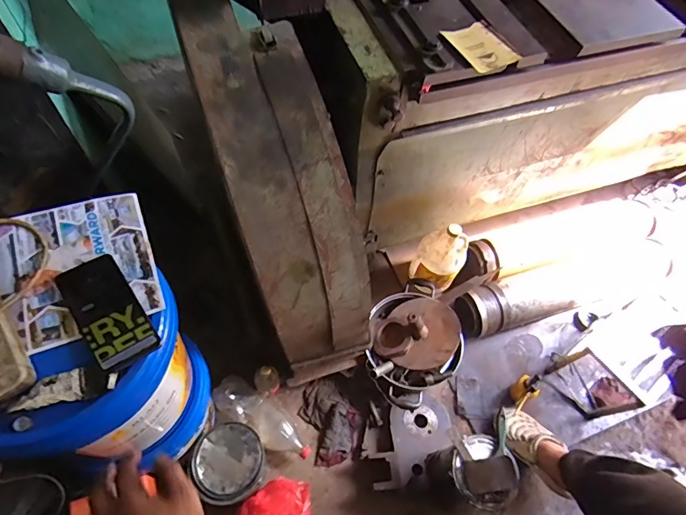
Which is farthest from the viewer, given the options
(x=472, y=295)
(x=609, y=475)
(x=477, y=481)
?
(x=472, y=295)

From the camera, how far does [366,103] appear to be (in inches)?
35.93

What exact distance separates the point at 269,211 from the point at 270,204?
0.52 inches

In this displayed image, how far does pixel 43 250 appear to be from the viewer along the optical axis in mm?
630

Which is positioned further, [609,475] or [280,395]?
[280,395]

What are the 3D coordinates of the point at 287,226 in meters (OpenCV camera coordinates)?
(-0.101, -0.056, 0.800)

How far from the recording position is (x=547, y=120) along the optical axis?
1.175 m

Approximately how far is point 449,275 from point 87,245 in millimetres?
1063

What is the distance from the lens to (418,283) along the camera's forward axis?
4.803ft

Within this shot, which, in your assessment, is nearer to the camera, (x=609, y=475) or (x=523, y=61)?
(x=609, y=475)

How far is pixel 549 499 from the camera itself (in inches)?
48.83

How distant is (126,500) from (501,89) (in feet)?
3.425

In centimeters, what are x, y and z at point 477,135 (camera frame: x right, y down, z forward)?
(34.6, -31.2, 111.2)

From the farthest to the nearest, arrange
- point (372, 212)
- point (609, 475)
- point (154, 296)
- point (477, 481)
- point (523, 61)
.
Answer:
point (372, 212), point (477, 481), point (523, 61), point (609, 475), point (154, 296)

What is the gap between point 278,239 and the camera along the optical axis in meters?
0.792

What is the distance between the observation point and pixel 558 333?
1.506 metres

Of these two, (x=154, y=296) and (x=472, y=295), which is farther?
(x=472, y=295)

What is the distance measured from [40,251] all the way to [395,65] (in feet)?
2.374

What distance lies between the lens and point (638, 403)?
1.188 metres

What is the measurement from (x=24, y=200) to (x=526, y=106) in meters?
1.171

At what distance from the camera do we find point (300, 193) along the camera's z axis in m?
0.793

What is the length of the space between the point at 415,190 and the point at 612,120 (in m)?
0.622

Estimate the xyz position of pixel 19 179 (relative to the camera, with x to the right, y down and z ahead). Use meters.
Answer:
(-0.633, -0.154, 0.850)
